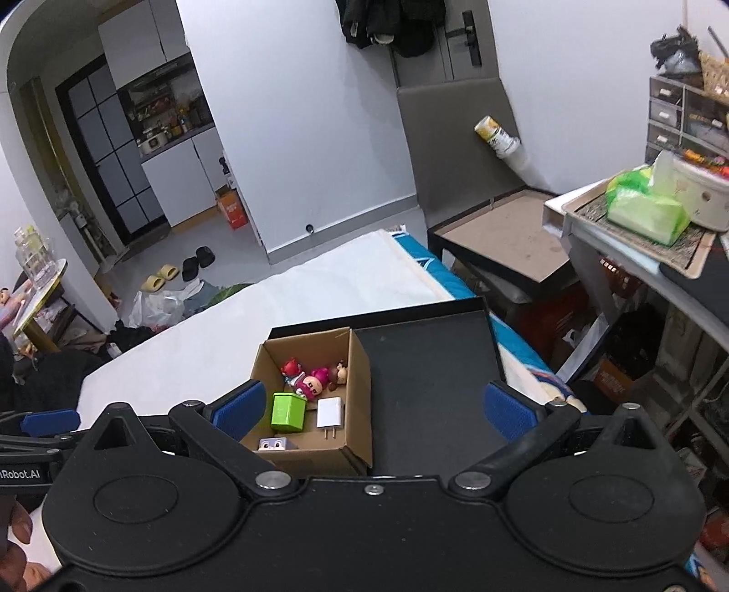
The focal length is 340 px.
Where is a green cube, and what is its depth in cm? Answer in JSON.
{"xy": [288, 412], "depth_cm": 45.9}
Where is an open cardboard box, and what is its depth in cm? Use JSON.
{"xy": [360, 378], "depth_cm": 47.0}
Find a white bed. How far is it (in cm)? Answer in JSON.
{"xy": [255, 328], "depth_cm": 70.7}
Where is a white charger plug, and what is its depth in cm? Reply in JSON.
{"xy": [329, 412], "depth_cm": 47.1}
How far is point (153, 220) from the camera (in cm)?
291.0
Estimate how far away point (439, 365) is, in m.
0.529
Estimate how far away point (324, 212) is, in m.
1.797
